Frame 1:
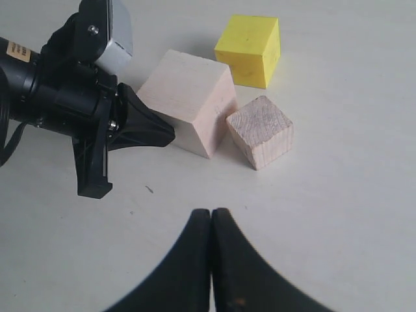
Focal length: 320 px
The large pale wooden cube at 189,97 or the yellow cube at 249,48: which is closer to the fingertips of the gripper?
The large pale wooden cube.
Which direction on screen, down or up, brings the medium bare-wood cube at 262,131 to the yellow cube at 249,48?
Up.
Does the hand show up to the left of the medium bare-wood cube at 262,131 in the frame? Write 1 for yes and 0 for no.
1
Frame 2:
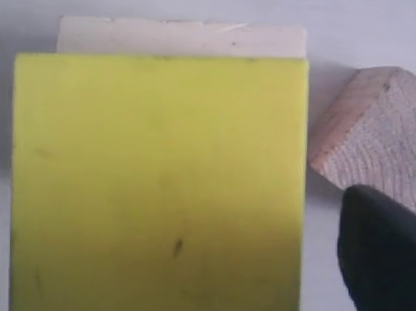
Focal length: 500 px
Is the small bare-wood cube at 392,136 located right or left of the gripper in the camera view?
Right.
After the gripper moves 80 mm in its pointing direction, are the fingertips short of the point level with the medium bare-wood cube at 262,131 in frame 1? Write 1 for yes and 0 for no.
1
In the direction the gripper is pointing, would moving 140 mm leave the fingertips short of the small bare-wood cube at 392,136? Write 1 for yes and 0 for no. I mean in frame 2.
0
